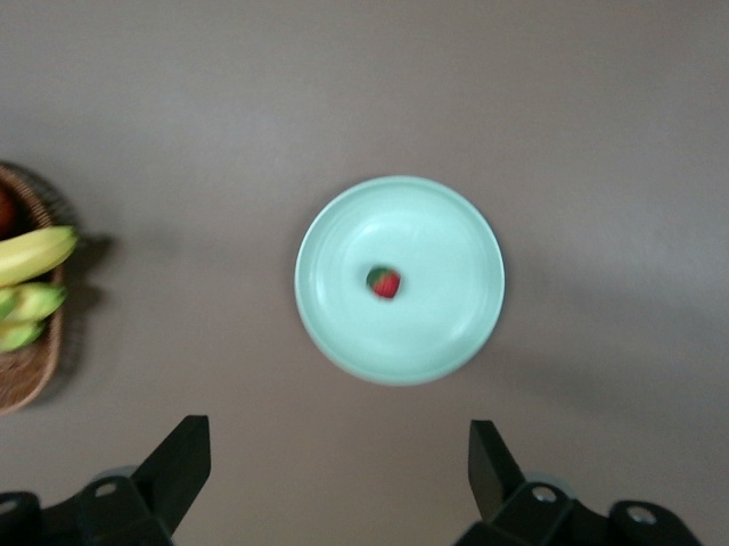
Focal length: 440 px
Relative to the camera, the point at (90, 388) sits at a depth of 499 millimeters.
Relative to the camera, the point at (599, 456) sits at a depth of 459 millimeters.
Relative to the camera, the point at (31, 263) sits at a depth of 401 millimeters.
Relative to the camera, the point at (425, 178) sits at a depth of 428 millimeters.
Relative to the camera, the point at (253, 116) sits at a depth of 432 millimeters.
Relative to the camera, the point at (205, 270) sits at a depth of 463 millimeters.
